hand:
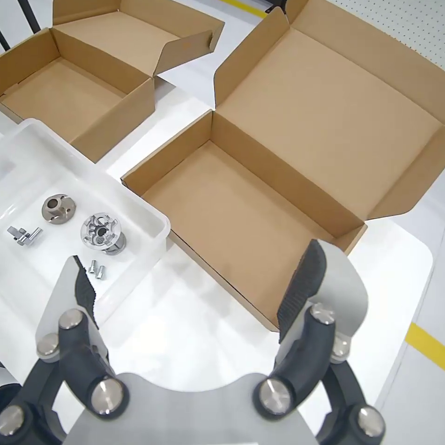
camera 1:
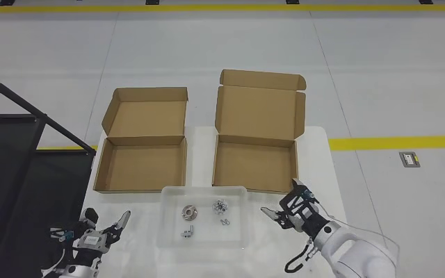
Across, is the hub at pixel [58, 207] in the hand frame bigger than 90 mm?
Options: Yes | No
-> No
